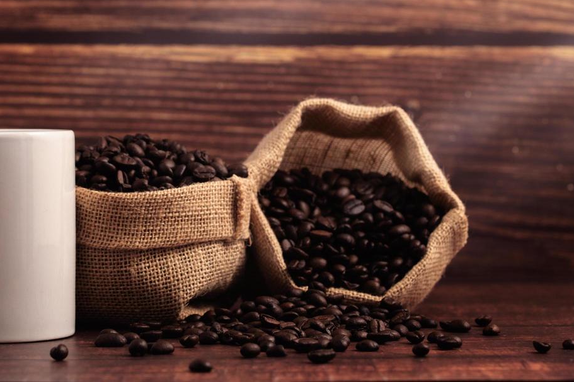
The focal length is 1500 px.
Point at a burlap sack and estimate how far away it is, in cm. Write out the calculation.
Position in the image: (365, 152)
Endpoints: (275, 128), (458, 248)
Span in pixels = √((458 - 275)² + (248 - 128)²) = 219 px
True span ≈ 12.2 cm
Distance from the camera = focal length · true span / span in pixels = 1500 · 12.2 / 219 = 83.6 cm
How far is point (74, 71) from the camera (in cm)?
92.3
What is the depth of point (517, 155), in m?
0.944
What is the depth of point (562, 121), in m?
0.946
